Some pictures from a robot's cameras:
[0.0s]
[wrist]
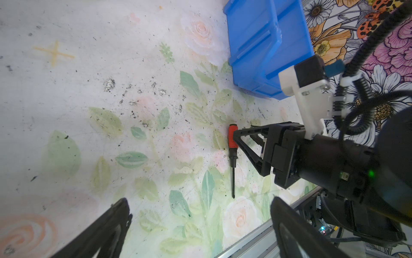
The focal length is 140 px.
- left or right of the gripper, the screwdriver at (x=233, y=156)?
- Right
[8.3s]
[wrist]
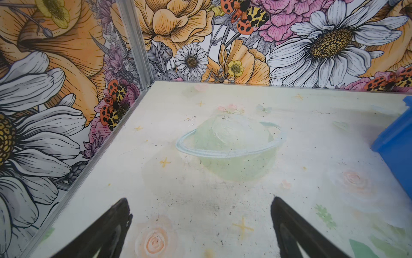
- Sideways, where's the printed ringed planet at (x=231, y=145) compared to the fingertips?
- Right by 7.6 cm
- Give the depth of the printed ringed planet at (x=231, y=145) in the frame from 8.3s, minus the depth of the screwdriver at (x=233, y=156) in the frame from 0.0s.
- 8.2 cm
